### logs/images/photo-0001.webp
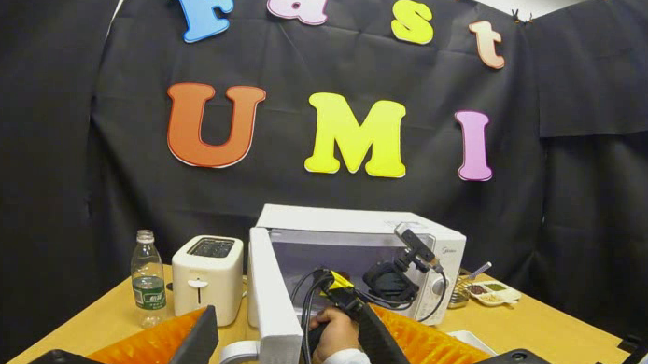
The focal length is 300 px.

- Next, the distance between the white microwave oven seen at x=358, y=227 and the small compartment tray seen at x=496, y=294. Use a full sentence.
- In the real scene, the white microwave oven seen at x=358, y=227 and the small compartment tray seen at x=496, y=294 are separated by 50.6 cm, point to point.
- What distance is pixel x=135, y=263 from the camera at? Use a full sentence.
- In camera coordinates, pixel x=135, y=263 has a depth of 40.5 cm.
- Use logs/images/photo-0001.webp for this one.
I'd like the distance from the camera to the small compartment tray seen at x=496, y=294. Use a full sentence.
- Seen from the camera, the small compartment tray seen at x=496, y=294 lies at a depth of 67.6 cm.
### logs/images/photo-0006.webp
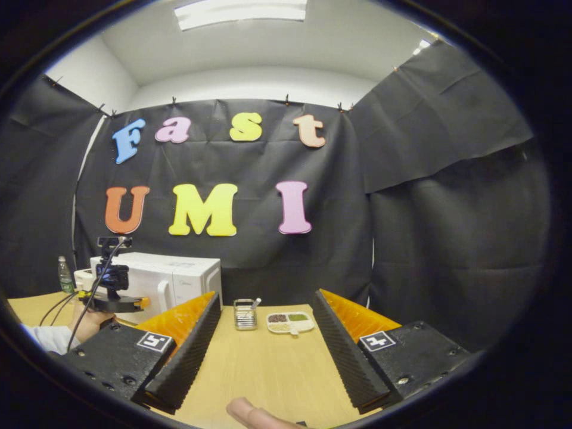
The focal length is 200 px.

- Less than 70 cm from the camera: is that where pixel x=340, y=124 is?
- No
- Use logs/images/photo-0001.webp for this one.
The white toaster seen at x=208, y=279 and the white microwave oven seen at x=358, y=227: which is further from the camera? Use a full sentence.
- Of the pair the white toaster seen at x=208, y=279 and the white microwave oven seen at x=358, y=227, the one farther out is the white microwave oven.
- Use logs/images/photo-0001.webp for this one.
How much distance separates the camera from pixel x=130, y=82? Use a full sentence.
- The camera depth at pixel x=130, y=82 is 74.0 cm.
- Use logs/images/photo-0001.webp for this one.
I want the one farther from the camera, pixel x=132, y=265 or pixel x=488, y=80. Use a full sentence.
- Of pixel x=132, y=265 and pixel x=488, y=80, the more distant from the viewpoint is pixel x=488, y=80.
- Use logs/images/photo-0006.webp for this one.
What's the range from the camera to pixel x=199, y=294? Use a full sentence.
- The distance from the camera to pixel x=199, y=294 is 43.0 cm.
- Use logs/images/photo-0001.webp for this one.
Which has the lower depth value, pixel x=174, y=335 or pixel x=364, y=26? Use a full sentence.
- Between pixel x=174, y=335 and pixel x=364, y=26, the lens is nearest to pixel x=174, y=335.
